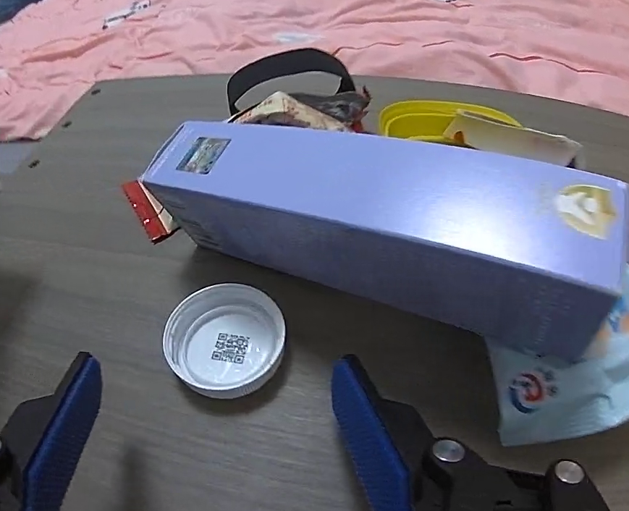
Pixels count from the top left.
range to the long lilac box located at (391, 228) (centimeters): 10.4
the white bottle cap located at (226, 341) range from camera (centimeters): 15.0
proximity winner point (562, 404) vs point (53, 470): point (53, 470)
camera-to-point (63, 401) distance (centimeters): 8.1
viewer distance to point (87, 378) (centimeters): 9.5
